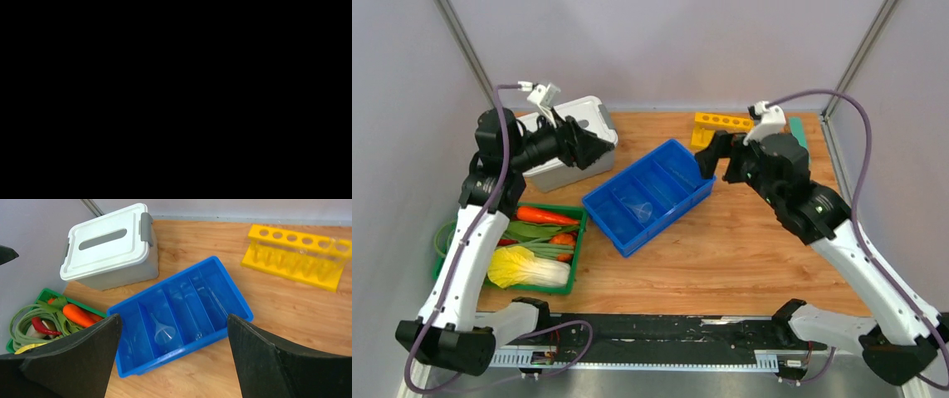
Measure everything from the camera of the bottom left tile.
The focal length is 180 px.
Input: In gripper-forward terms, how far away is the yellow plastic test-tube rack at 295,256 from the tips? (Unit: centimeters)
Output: 27.2
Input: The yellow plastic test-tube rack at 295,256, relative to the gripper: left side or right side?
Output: right
